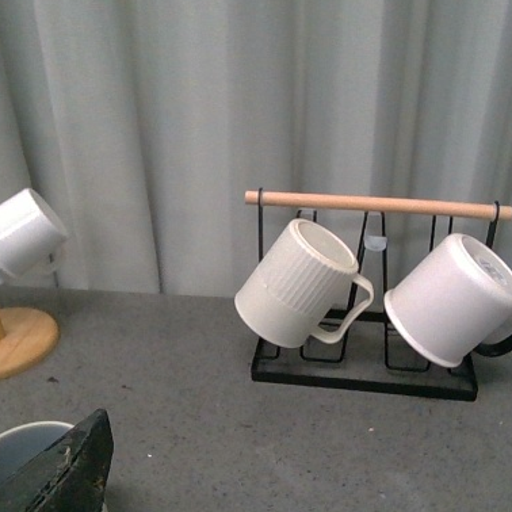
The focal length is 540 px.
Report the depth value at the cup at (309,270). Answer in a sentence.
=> It's 46.1 cm away.
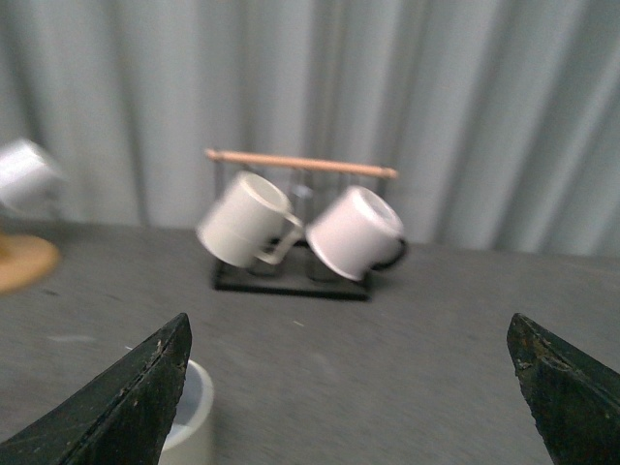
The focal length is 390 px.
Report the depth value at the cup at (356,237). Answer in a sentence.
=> It's 46.1 cm away.
